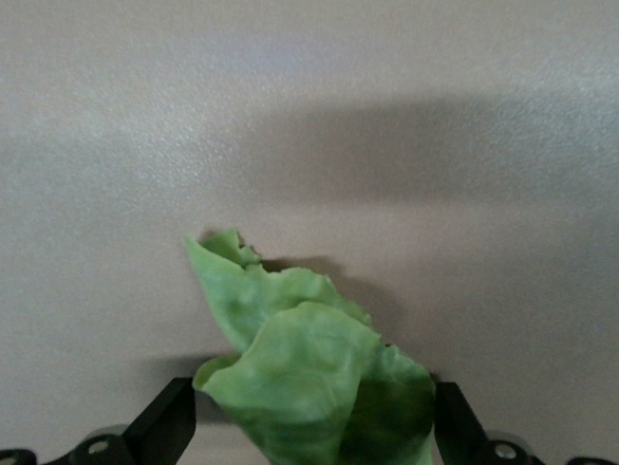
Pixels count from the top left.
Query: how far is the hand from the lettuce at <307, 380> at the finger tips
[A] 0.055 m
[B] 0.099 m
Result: [A]
